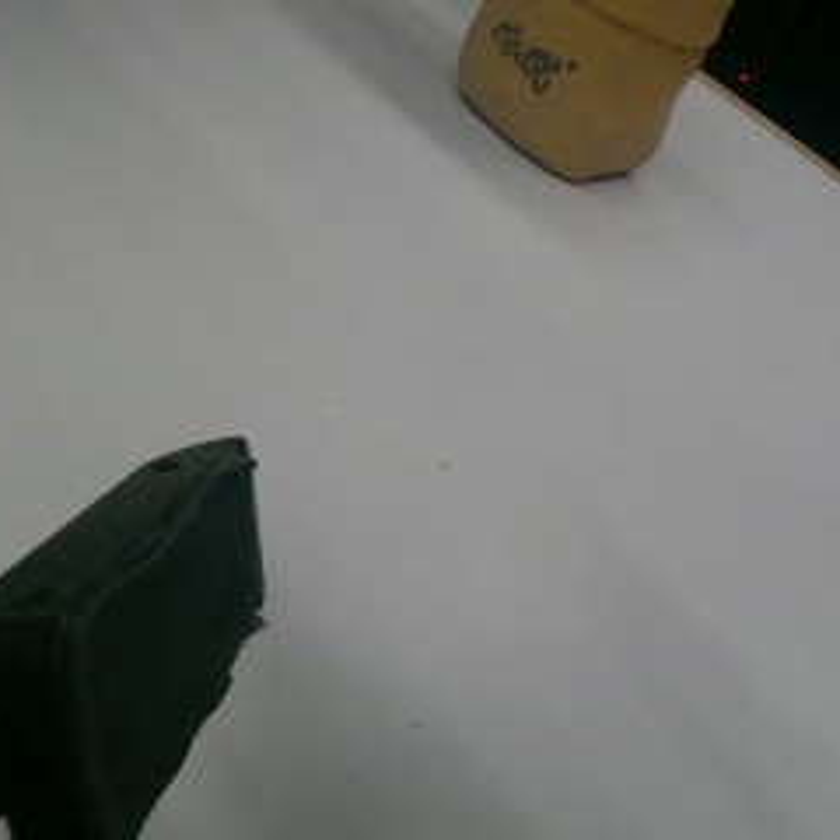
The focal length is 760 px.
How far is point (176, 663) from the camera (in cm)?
7.1
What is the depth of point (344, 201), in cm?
22.3
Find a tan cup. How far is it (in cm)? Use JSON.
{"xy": [575, 68], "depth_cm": 26.0}
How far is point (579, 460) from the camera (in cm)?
18.5
